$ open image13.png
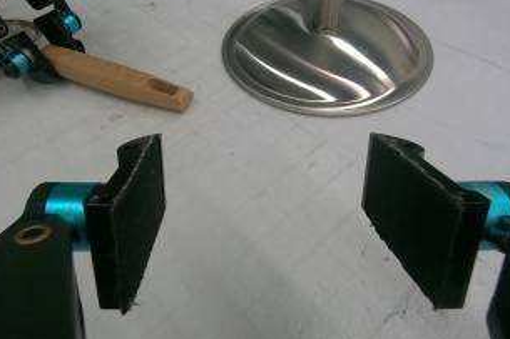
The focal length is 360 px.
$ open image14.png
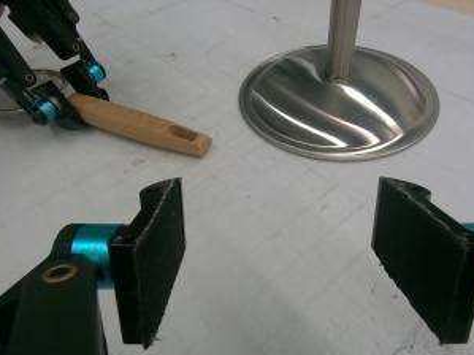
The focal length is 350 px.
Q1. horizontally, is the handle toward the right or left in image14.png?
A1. left

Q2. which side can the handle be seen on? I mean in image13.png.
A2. left

